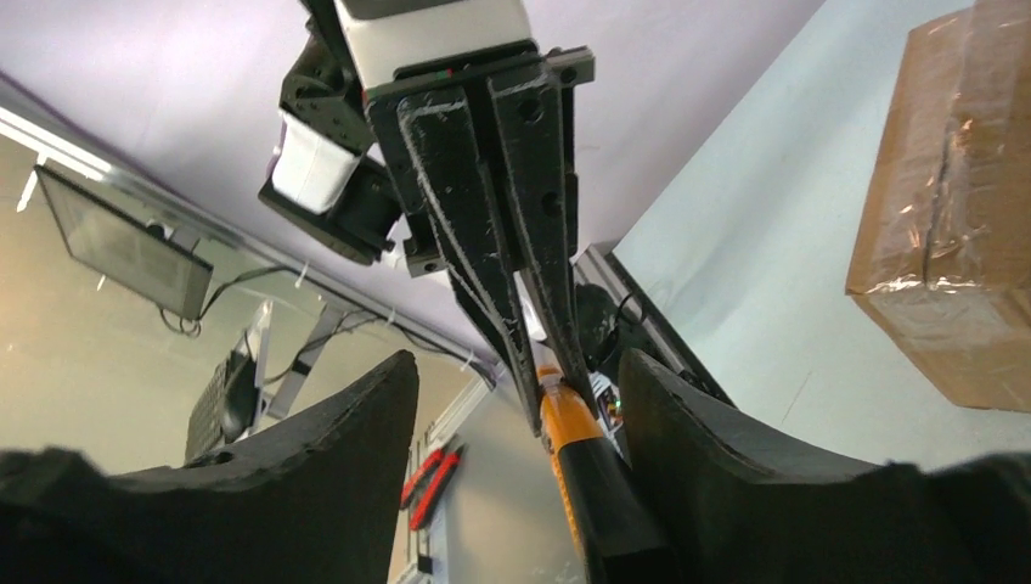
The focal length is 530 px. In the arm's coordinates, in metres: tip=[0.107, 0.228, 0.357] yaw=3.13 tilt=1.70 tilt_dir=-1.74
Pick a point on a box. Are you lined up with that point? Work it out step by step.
Box: at (939, 273)
Going straight down, the gripper lands at: (591, 396)
Gap right in the image ≈ 0.093 m
Gap up in the image ≈ 0.095 m
Image right, in the arm's axes = (cos(yaw), sin(yaw)) = (cos(3.13), sin(3.13)) = (-1.000, 0.012)
Image up, in the arm's axes = (-sin(yaw), cos(yaw)) = (-0.012, -1.000)
Move = gap right × image right + gap up × image up = 0.093 × (-1.000, 0.012) + 0.095 × (-0.012, -1.000) = (-0.094, -0.094) m
Target = tip + move = (0.107, 0.228) + (-0.094, -0.094) = (0.013, 0.134) m
Length of the move = √((-0.094)² + (-0.094)²) = 0.133 m
Lined up (within 0.02 m)? 0.133 ≥ 0.02, so no
